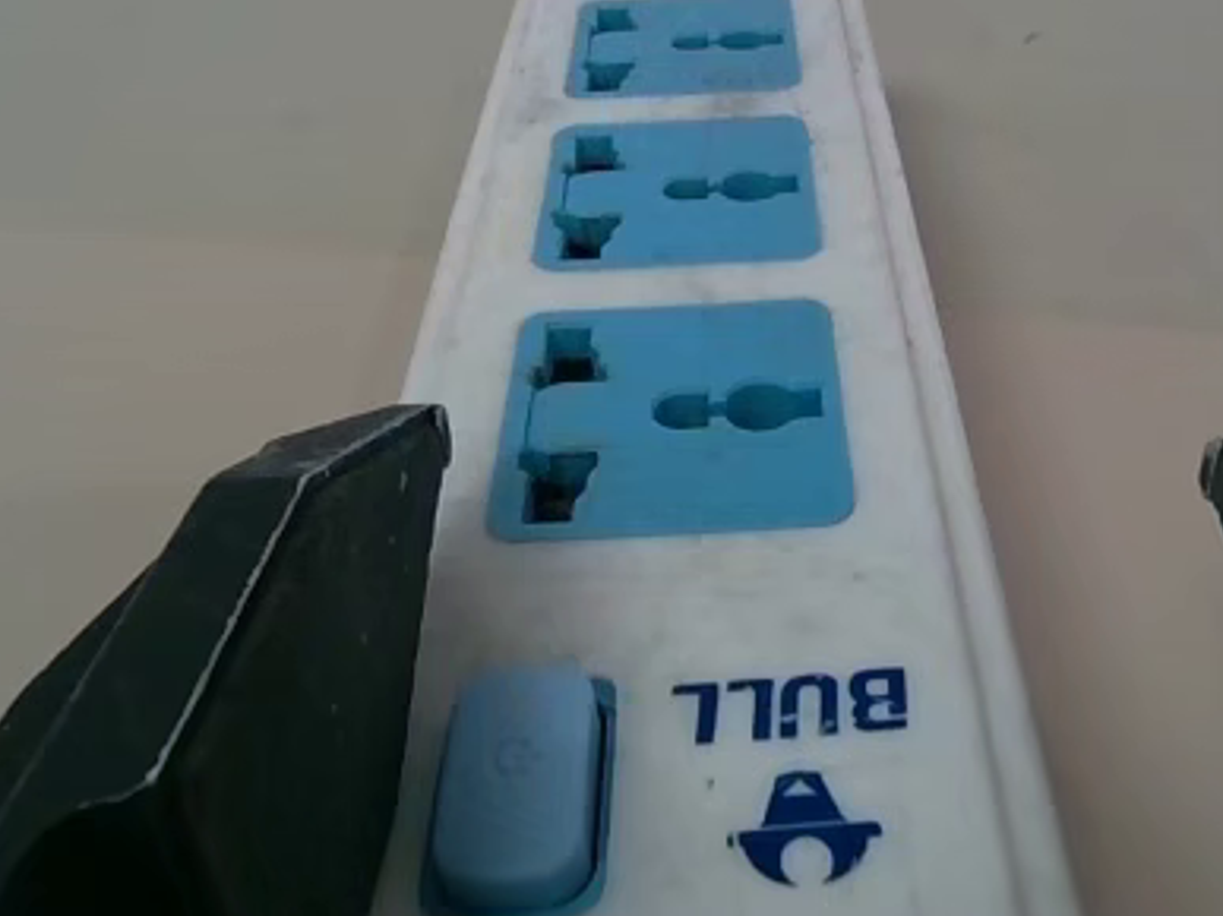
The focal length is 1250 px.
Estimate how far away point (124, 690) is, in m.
0.061
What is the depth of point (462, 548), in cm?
10.6
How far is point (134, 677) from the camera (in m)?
0.061
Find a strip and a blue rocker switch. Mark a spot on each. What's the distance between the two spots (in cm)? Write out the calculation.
Strip: pixel (959, 538), depth ≈ 10.5 cm
Blue rocker switch: pixel (519, 788), depth ≈ 8.6 cm
Offset across the image ≈ 3.7 cm
Depth offset = 10.5 - 8.6 = 1.9 cm
Straight-line distance = √(offset across the image² + depth offset²) = √(3.7² + 1.9²) = 4.2 cm
